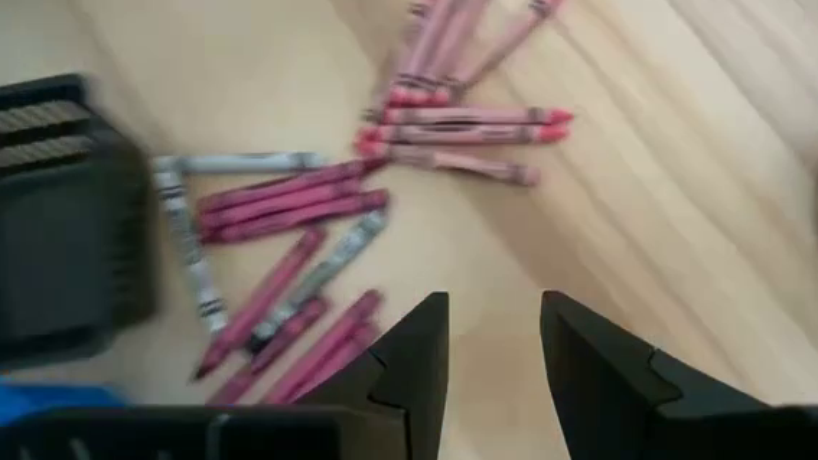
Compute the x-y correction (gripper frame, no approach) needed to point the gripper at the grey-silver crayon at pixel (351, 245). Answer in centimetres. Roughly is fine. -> 6 centimetres left, 3 centimetres down.
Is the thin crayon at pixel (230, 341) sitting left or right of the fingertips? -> Left.
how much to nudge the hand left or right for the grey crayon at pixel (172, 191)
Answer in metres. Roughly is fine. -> 0.15 metres left.
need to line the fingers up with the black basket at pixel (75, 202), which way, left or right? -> Left.
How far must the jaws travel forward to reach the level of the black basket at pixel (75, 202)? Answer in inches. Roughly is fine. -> 5 inches.
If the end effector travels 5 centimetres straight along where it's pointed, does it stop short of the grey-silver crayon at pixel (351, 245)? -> Yes.
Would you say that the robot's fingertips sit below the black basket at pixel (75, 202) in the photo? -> Yes.
